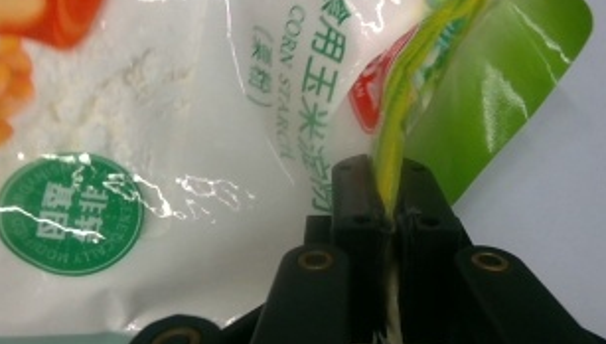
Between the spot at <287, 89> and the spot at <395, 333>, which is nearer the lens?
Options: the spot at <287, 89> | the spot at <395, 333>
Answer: the spot at <395, 333>
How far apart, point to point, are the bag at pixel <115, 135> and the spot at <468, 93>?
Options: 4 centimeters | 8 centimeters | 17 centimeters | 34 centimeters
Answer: 8 centimeters
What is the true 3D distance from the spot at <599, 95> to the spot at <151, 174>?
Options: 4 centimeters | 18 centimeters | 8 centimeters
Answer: 18 centimeters
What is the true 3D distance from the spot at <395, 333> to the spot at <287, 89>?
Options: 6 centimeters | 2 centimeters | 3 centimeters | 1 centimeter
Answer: 6 centimeters
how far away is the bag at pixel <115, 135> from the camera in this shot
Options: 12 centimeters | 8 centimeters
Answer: 8 centimeters
